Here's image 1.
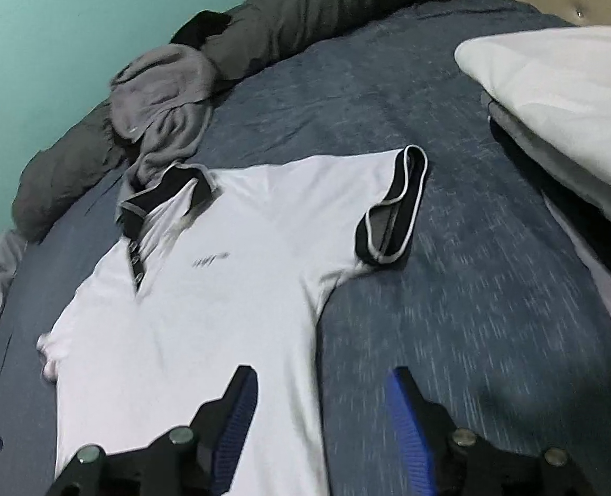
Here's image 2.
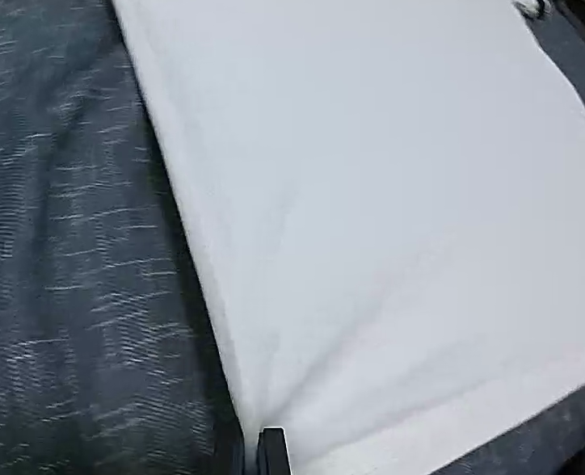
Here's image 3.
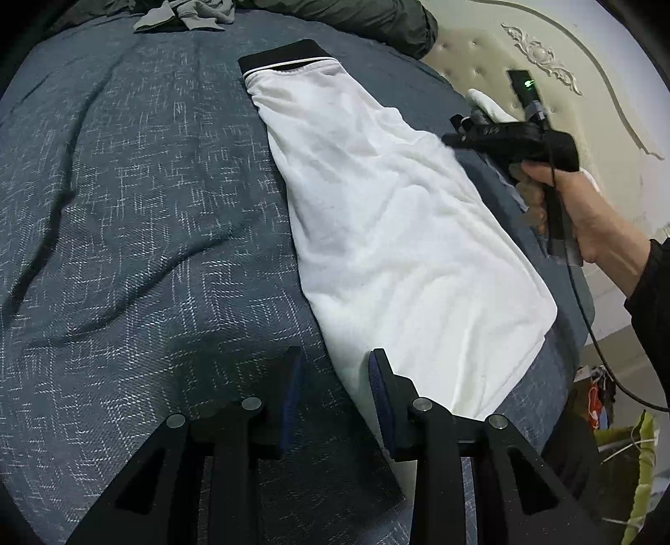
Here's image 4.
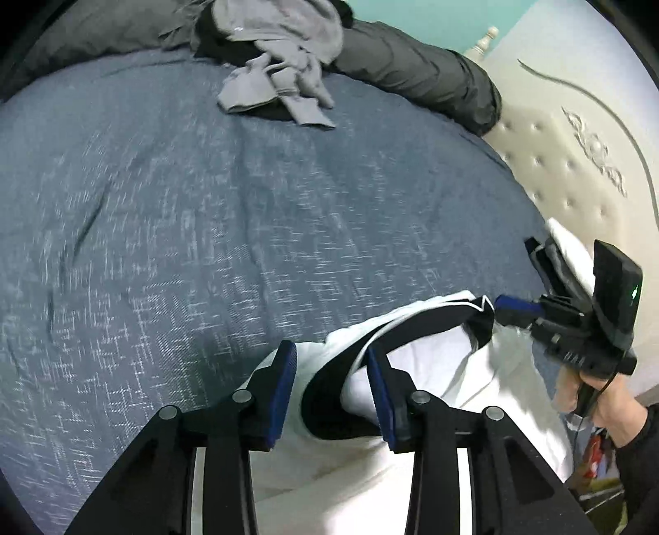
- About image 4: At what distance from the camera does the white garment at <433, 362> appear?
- Approx. 0.198m
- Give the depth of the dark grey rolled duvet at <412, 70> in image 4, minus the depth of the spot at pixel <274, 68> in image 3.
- 0.345m
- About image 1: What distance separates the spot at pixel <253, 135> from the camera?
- Approx. 0.542m
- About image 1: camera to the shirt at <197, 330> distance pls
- Approx. 0.321m
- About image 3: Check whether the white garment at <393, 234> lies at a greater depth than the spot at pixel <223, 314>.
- Yes
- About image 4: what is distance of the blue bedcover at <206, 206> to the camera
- Approx. 0.188m
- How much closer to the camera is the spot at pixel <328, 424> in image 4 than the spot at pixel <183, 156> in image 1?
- 0.496m
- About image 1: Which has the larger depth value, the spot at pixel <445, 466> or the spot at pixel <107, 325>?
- The spot at pixel <107, 325>
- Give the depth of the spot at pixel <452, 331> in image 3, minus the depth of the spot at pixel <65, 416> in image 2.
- 0.027m
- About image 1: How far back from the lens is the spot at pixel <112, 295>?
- Approx. 0.447m
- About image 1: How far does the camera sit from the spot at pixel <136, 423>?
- Approx. 0.284m
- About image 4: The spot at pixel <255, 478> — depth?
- Approx. 0.114m
